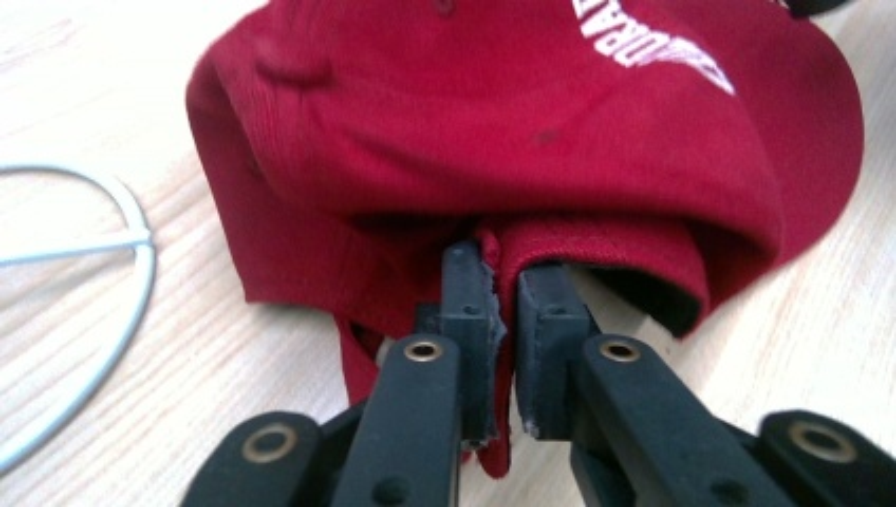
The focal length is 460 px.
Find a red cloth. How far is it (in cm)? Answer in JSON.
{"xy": [620, 136], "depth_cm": 10.5}
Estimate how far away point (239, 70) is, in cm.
9.6
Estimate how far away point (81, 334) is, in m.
0.152
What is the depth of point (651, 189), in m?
0.095
